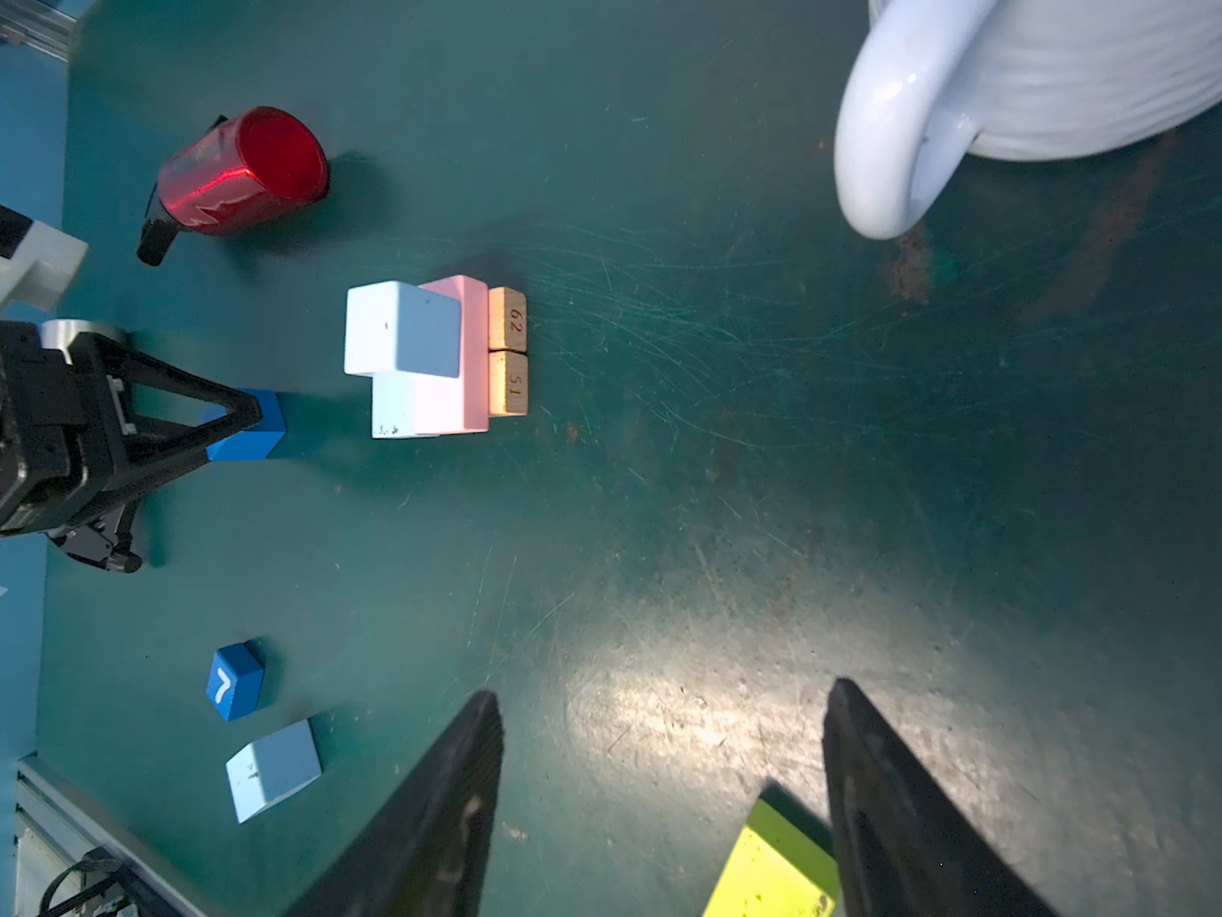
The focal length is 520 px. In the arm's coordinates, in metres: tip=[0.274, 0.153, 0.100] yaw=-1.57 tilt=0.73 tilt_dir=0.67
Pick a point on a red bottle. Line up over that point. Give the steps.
Red bottle: pixel (240, 173)
Going straight down, the gripper lands at: (772, 601)
Error right in the picture ≈ -0.270 m
Error up in the picture ≈ 0.189 m
Picture right, in the arm's axes = (cos(yaw), sin(yaw)) = (cos(-1.57), sin(-1.57)) = (0.001, -1.000)
Picture up, in the arm's axes = (-sin(yaw), cos(yaw)) = (1.000, 0.001)
Move = error right · picture right + error up · picture up = -0.270 · (0.001, -1.000) + 0.189 · (1.000, 0.001) = (0.189, 0.270) m
Goal = tip + move = (0.274, 0.153) + (0.189, 0.270) = (0.463, 0.423) m
Length of the move = √(0.189² + 0.270²) = 0.330 m
Lined up already (within 0.02 m)? 0.330 ≥ 0.02, so no
